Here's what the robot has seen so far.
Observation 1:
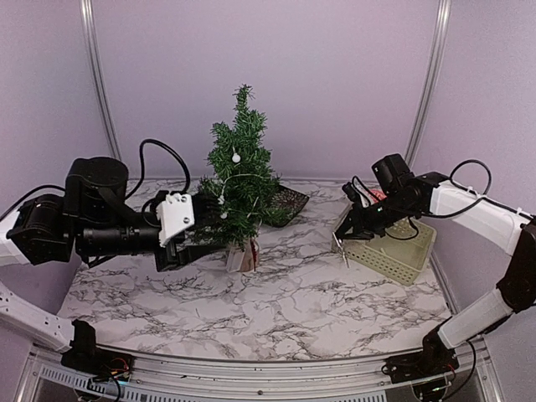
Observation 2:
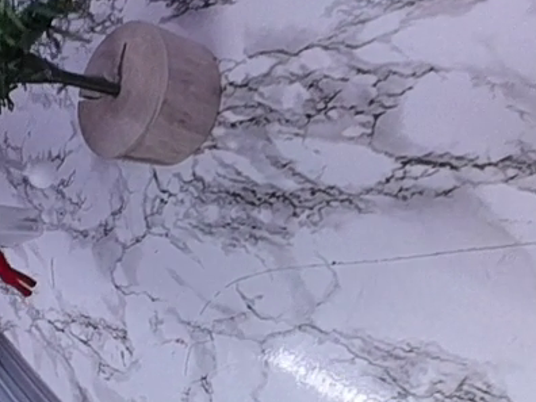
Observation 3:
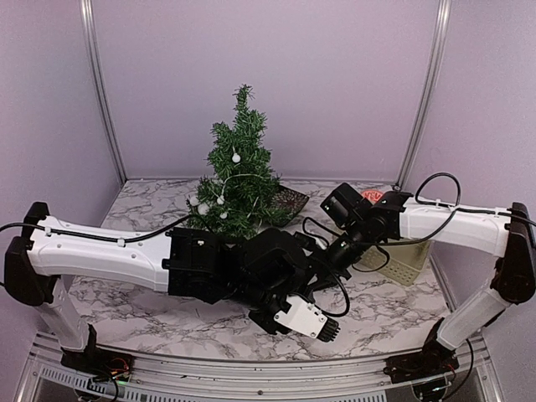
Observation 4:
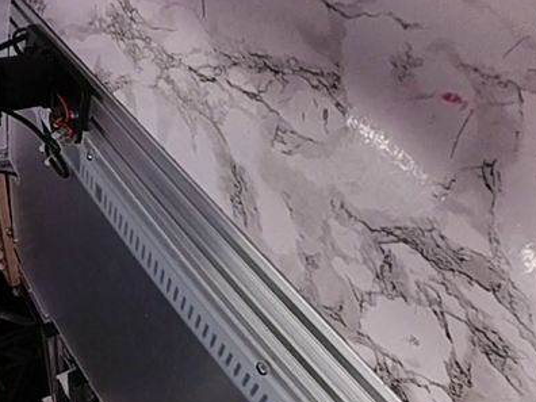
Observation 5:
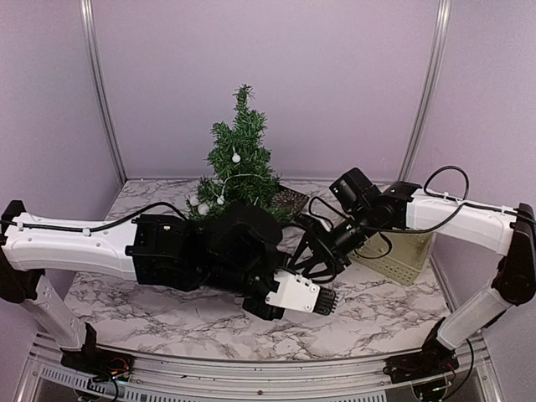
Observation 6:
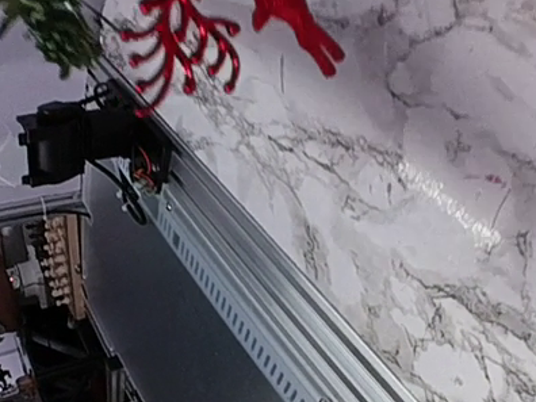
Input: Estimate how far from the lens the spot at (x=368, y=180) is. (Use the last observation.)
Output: 29 centimetres
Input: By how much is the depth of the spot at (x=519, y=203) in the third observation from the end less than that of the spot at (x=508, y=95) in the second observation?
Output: 4 centimetres
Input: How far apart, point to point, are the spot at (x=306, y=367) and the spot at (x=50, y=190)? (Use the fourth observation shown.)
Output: 45 centimetres
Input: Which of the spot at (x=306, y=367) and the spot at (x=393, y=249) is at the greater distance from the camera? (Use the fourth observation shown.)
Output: the spot at (x=306, y=367)
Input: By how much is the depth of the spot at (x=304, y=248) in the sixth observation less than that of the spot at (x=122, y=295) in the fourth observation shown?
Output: 13 centimetres
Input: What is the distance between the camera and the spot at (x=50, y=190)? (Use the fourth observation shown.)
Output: 58 centimetres
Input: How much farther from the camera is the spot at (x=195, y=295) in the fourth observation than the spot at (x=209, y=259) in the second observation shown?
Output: 6 centimetres
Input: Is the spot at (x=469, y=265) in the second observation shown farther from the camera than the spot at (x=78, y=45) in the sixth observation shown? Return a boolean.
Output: true
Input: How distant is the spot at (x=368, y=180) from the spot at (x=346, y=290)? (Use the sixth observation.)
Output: 8 centimetres
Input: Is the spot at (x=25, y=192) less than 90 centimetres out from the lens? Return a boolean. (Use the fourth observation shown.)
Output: true
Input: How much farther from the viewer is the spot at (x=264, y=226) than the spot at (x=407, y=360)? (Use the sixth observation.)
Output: 10 centimetres
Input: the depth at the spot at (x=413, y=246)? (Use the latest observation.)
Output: 26 centimetres
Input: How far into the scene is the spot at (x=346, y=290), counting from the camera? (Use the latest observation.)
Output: 31 centimetres
